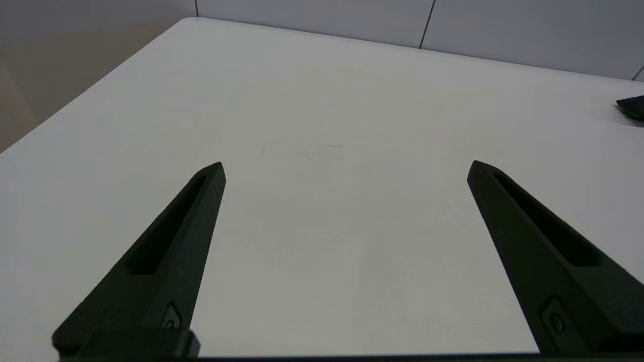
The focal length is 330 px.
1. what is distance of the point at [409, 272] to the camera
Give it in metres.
0.230
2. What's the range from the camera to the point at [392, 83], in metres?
0.462
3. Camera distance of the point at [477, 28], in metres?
0.558
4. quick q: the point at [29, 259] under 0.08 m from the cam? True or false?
false
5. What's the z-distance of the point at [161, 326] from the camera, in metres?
0.069
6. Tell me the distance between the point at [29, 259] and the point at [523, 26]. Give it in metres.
0.706
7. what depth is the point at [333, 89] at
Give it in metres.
0.424
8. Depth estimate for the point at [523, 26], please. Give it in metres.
0.551
